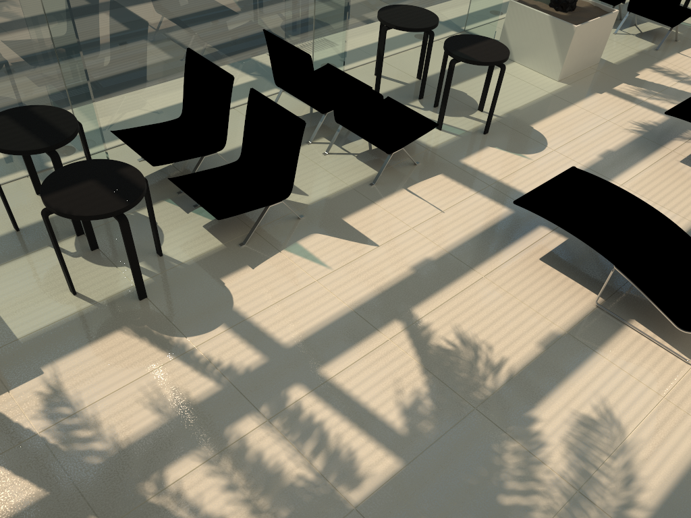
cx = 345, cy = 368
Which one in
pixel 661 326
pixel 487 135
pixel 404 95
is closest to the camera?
pixel 661 326

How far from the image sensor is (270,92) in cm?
663

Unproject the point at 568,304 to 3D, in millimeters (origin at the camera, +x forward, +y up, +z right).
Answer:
(4753, 516, 1802)

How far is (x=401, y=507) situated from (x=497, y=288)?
2191 mm

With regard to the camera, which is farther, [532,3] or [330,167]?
[532,3]

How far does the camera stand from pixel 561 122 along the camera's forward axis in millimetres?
6769

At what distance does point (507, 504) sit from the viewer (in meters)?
3.55

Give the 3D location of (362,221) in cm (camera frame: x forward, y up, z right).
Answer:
(526, 131, 15)

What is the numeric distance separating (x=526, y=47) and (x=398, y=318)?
5.19m

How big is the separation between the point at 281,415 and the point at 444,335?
1.41 meters

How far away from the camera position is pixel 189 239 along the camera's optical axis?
492 cm

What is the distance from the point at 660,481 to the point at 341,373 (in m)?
2.17

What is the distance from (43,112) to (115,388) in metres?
2.37

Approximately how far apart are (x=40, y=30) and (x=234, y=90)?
2.04 metres

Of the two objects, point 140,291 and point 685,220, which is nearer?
point 140,291

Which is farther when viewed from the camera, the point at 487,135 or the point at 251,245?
the point at 487,135

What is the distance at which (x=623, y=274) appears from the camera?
14.6 feet

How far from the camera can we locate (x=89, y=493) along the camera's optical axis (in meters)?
3.39

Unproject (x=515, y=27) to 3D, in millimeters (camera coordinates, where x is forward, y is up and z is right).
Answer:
(7532, 4369, 2181)

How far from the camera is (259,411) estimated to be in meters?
3.85

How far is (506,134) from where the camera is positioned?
255 inches

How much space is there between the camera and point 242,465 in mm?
3580

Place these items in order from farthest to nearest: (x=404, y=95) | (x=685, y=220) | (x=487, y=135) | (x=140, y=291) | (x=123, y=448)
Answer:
(x=404, y=95) > (x=487, y=135) > (x=685, y=220) > (x=140, y=291) > (x=123, y=448)
